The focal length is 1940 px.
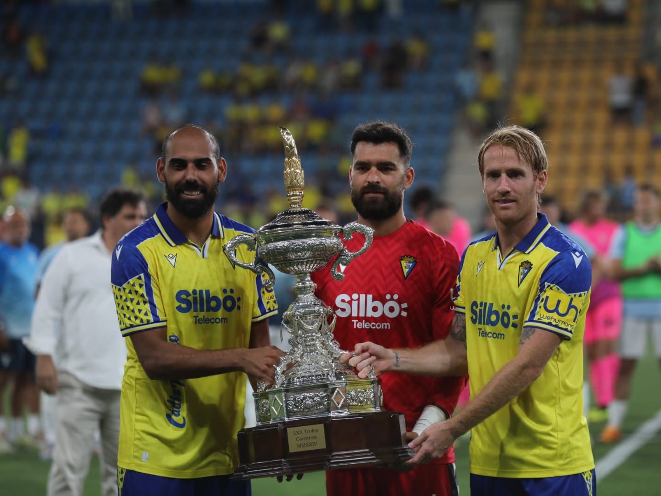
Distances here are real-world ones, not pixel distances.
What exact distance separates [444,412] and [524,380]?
938 mm

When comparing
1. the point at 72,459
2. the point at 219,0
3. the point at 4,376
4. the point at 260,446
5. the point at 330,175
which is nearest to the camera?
the point at 260,446

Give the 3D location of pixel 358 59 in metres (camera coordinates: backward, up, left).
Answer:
(-47.13, 4.56, -0.69)

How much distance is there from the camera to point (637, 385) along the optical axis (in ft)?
86.4

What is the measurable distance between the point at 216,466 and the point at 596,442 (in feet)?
35.6

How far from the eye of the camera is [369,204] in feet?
27.4

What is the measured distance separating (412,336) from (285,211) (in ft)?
3.29

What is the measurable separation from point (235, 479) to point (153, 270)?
1.04 metres

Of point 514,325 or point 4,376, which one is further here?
point 4,376

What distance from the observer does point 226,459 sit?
8.11 meters

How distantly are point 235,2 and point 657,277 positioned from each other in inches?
1339

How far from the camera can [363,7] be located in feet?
159

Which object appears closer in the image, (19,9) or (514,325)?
(514,325)

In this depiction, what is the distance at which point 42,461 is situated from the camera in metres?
17.6

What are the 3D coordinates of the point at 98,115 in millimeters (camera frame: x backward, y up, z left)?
(-48935, 3332, 5832)

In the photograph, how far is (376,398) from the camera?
7.52 meters

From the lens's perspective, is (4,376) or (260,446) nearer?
(260,446)

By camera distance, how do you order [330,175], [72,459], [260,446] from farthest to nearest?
[330,175]
[72,459]
[260,446]

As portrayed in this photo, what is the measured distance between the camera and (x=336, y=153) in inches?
1699

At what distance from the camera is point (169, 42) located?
5081cm

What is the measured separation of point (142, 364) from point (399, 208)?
1466 millimetres

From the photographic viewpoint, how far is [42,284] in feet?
42.0

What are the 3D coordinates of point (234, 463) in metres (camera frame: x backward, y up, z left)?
(-8.18, -0.91, 0.41)
